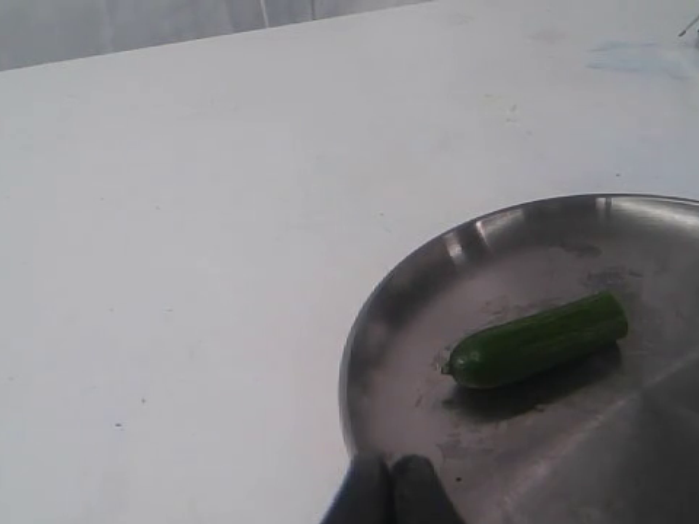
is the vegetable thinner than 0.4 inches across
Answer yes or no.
no

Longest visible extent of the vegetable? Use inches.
3.4 inches

